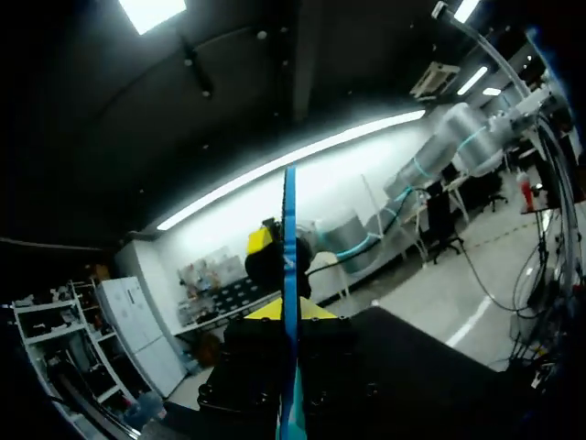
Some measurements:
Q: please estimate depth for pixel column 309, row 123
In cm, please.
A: ~314.9 cm
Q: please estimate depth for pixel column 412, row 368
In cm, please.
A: ~33.1 cm
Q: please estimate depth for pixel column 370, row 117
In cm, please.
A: ~324.1 cm
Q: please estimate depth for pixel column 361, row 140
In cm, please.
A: ~333.5 cm
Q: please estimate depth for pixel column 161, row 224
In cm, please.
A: ~273.1 cm
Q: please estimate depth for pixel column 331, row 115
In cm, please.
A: ~318.0 cm
